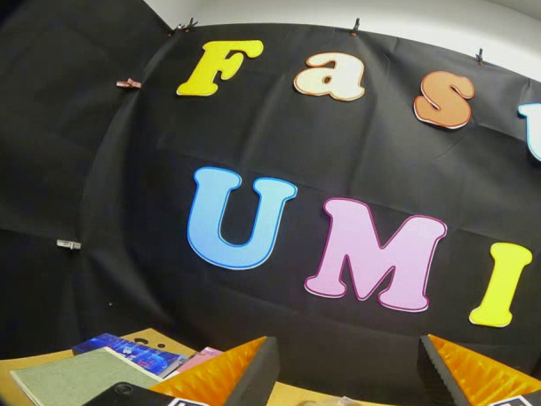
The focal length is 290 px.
What's the distance to the blue book at <131, 352> from the camera position? Measure in centimeters. No need to be exact. Answer: Its depth is about 60 cm.
The point at <210, 208> is how far from the camera? Measure in centimeters. No need to be exact. Answer: About 90 cm.
farther from camera: the point at <198, 62> or the point at <225, 226>? Answer: The farther one is the point at <198, 62>.
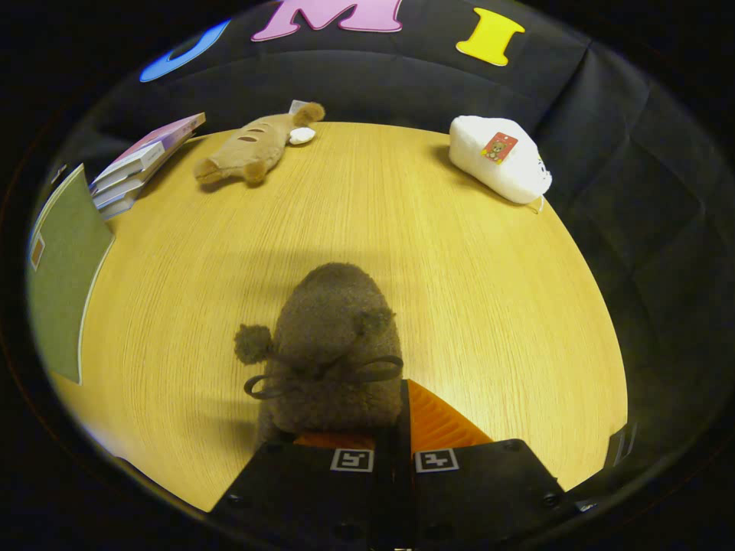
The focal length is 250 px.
What's the distance to the wooden table at <482, 291> from the camera position? Measure in centimeters. No need to be exact. Answer: Its depth is about 24 cm.
The point at <474, 249> is how far from the camera? Measure in centimeters. No need to be exact. Answer: About 27 cm.
farther from camera: the point at <488, 348> or the point at <432, 238>? Answer: The farther one is the point at <432, 238>.
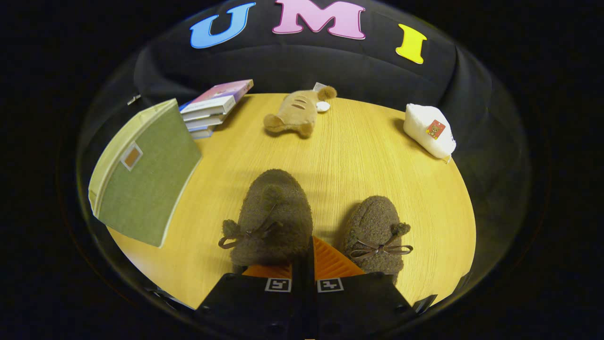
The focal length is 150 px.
What's the distance to the plush toy at <297, 112> from the camera position? Measure in centimeters. No need to be exact. Answer: Its depth is about 33 cm.
The white pouch at <429, 130> is how far from the camera? Measure in centimeters. No need to be exact. Answer: About 27 cm.
farther from camera: the point at <260, 255> or the wooden counter at <359, 155>? Answer: The farther one is the wooden counter at <359, 155>.
